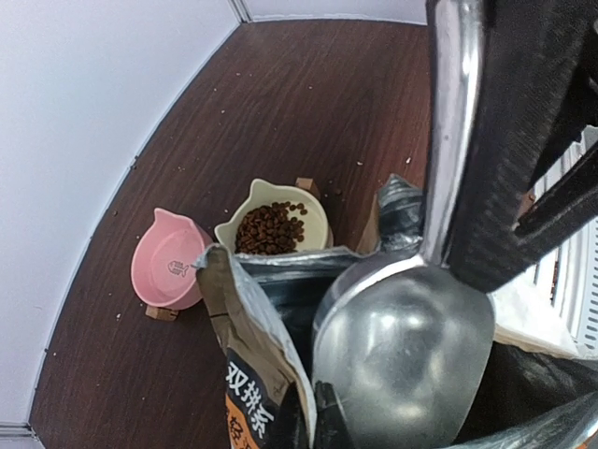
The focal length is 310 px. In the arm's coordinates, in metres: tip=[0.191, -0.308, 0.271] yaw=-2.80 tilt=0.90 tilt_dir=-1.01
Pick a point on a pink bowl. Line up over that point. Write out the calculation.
Pink bowl: at (163, 273)
Where the gripper would land: (372, 379)
Gap right in the image ~ -0.279 m
Gap up in the image ~ 0.133 m
Image right, in the arm's axes = (cos(yaw), sin(yaw)) = (cos(-2.80), sin(-2.80)) = (-0.942, -0.335)
Image up, in the arm's axes = (-sin(yaw), cos(yaw)) = (0.335, -0.942)
Move = gap right * image right + gap up * image up = -0.279 * (-0.942, -0.335) + 0.133 * (0.335, -0.942) = (0.307, -0.032) m
Target = tip + move = (0.191, -0.308) + (0.307, -0.032) = (0.498, -0.340) m
Distance to move = sqrt(0.307**2 + (-0.032)**2) = 0.309 m
Lined up before the move (within 0.02 m)? 0.309 >= 0.02, so no
